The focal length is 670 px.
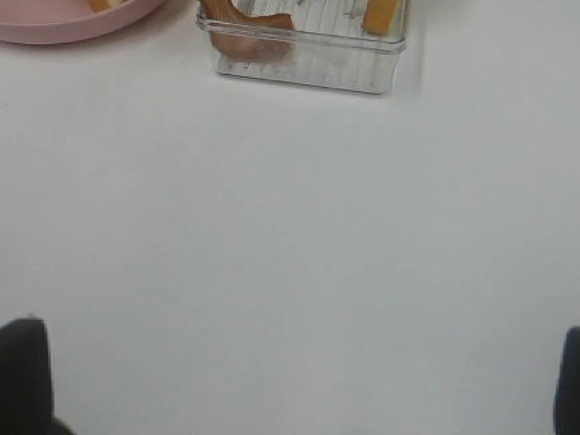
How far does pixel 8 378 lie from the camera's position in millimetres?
104

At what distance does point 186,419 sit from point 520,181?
0.776ft

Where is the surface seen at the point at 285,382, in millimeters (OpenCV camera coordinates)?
(-2, 82, 337)

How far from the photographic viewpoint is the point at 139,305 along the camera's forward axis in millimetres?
360

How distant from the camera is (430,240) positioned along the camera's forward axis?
381 millimetres

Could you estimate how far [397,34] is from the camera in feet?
1.527

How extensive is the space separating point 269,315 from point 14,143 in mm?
197

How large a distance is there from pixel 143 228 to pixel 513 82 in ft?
0.861

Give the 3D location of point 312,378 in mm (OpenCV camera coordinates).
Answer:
(12, 80, 338)

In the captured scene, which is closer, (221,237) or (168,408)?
(168,408)

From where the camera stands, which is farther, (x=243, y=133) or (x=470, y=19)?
(x=470, y=19)

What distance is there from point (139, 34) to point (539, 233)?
300 millimetres

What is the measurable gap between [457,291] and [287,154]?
133 mm

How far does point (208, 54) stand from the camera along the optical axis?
0.464 metres

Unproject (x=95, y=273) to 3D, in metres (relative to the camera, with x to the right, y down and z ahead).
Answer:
(-0.106, 0.031, 0.371)

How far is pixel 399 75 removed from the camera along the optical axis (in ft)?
1.487

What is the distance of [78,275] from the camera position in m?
0.370

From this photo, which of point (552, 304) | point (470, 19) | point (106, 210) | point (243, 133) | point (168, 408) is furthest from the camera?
point (470, 19)

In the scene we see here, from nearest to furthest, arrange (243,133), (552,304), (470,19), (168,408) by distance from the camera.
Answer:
(168,408) < (552,304) < (243,133) < (470,19)

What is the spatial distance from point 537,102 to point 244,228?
0.704ft

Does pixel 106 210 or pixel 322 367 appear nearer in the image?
pixel 322 367

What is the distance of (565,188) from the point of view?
0.401 meters

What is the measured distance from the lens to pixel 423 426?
32.5 centimetres
